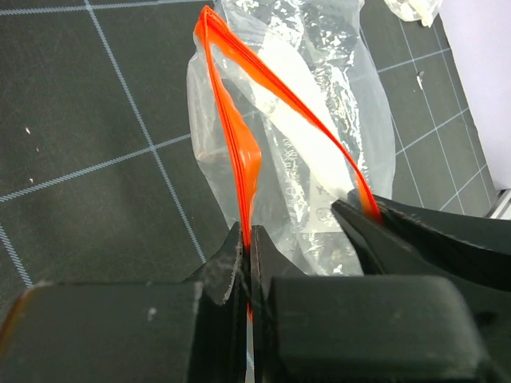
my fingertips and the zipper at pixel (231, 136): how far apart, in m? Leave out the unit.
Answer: 0.055
